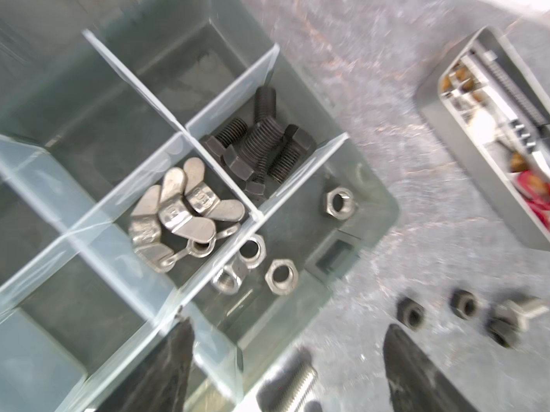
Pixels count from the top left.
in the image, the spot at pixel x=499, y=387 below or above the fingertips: Below.
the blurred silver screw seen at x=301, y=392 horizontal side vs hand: Right.
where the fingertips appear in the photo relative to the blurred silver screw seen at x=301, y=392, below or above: Above.
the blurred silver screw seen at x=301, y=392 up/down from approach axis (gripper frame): 12.8 centimeters down.
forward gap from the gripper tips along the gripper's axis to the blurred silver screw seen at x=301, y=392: 4.8 centimeters.
